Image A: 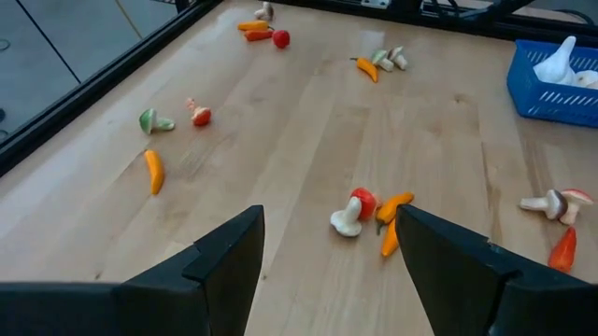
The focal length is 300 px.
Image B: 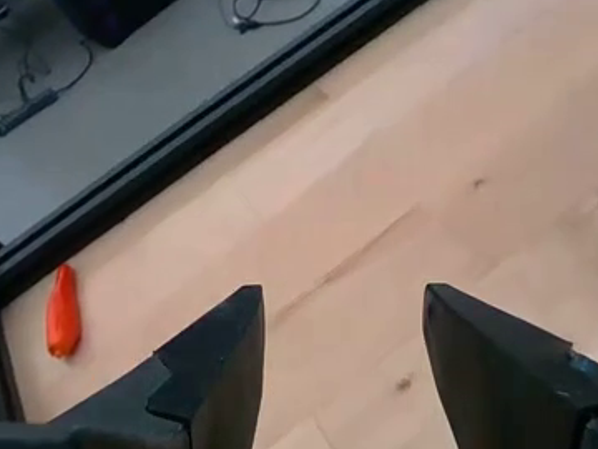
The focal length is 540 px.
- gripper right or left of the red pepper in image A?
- Left.
